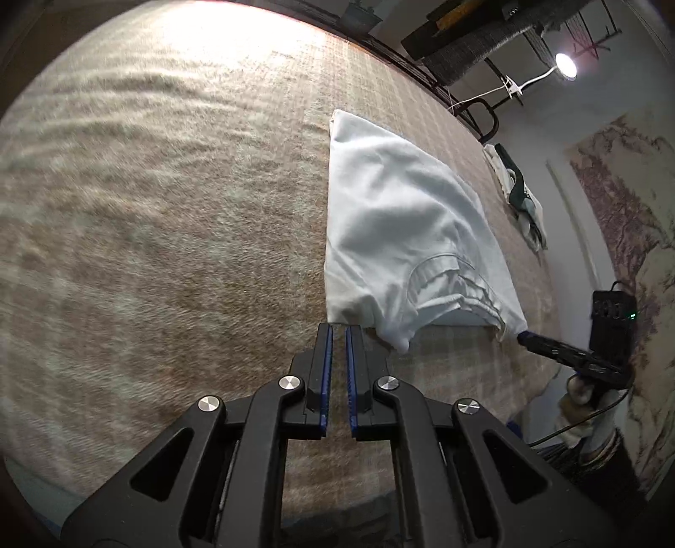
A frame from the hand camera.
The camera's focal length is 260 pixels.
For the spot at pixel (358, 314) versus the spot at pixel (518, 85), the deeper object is the spot at pixel (518, 85).
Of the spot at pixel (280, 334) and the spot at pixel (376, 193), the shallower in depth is the spot at pixel (280, 334).
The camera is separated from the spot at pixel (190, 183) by 136 mm.
